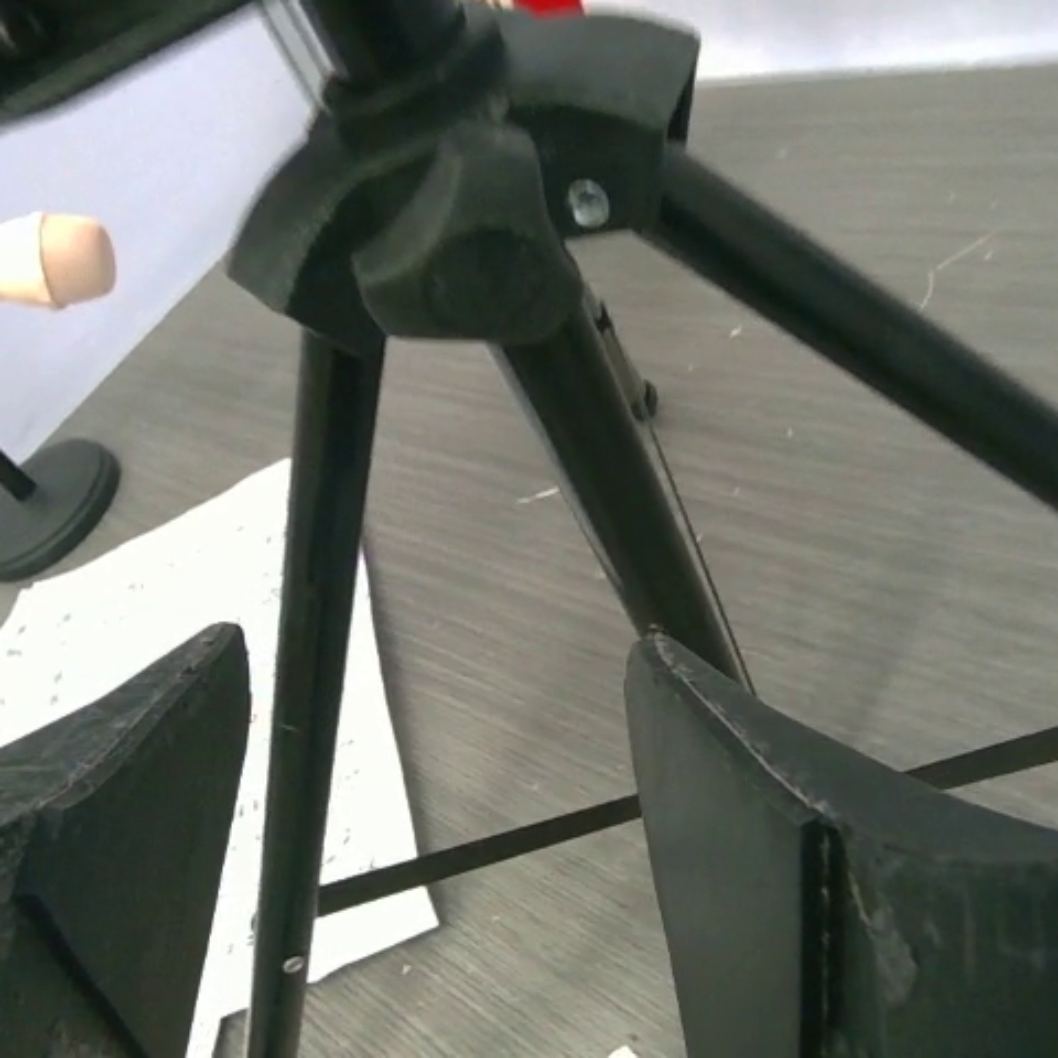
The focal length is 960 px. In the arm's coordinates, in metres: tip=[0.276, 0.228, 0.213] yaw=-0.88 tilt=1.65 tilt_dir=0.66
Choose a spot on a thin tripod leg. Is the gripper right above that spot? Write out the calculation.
Thin tripod leg: pixel (721, 232)
Where the gripper would land: (720, 1033)
Offset right in the image ≈ 0.060 m
Offset up in the image ≈ 0.030 m
Image right, in the arm's axes = (cos(yaw), sin(yaw)) = (cos(-0.88), sin(-0.88)) = (0.637, -0.771)
Image up, in the arm's axes = (-sin(yaw), cos(yaw)) = (0.771, 0.637)
Move = offset right * image right + offset up * image up = 0.060 * (0.637, -0.771) + 0.030 * (0.771, 0.637) = (0.061, -0.027) m
New position = tip + move = (0.276, 0.228) + (0.061, -0.027) = (0.337, 0.201) m
Distance to move = sqrt(0.061^2 + (-0.027)^2) = 0.067 m
Lined up (within 0.02 m)? 0.067 >= 0.02, so no
